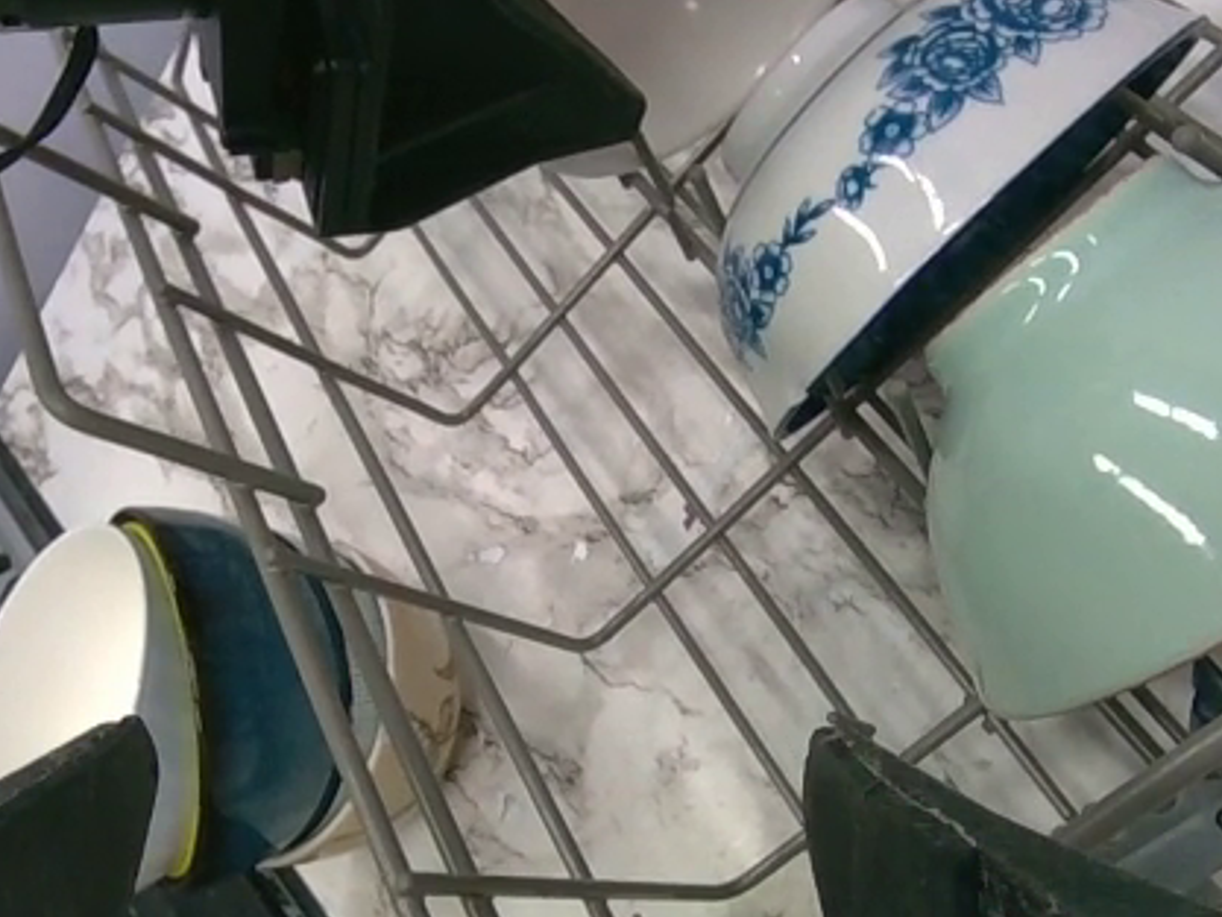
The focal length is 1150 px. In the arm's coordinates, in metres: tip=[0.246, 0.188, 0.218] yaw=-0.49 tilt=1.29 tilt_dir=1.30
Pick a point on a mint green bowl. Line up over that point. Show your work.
Mint green bowl: pixel (1194, 417)
Where the gripper would land: (982, 876)
Offset right in the image ≈ 0.082 m
Offset up in the image ≈ 0.050 m
Image right, in the arm's axes = (cos(yaw), sin(yaw)) = (cos(-0.49), sin(-0.49)) = (0.882, -0.471)
Image up, in the arm's axes = (-sin(yaw), cos(yaw)) = (0.471, 0.882)
Move = offset right × image right + offset up × image up = 0.082 × (0.882, -0.471) + 0.050 × (0.471, 0.882) = (0.096, 0.005) m
Goal = tip + move = (0.246, 0.188) + (0.096, 0.005) = (0.342, 0.193) m
Length of the move = √(0.096² + 0.005²) = 0.096 m
Lined up before the move (within 0.02 m)? 0.096 ≥ 0.02, so no
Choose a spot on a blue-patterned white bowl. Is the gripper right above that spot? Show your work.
Blue-patterned white bowl: pixel (953, 139)
Where the gripper would land: (982, 876)
Offset right in the image ≈ 0.056 m (as if seen from straight overhead; perspective puts the point's pixel left of the landing spot)
Offset up in the image ≈ 0.116 m
Image right, in the arm's axes = (cos(yaw), sin(yaw)) = (cos(-0.49), sin(-0.49)) = (0.882, -0.471)
Image up, in the arm's axes = (-sin(yaw), cos(yaw)) = (0.471, 0.882)
Move = offset right × image right + offset up × image up = 0.056 × (0.882, -0.471) + 0.116 × (0.471, 0.882) = (0.104, 0.076) m
Goal = tip + move = (0.246, 0.188) + (0.104, 0.076) = (0.350, 0.264) m
Length of the move = √(0.104² + 0.076²) = 0.129 m
Lined up (within 0.02 m)? 0.129 ≥ 0.02, so no
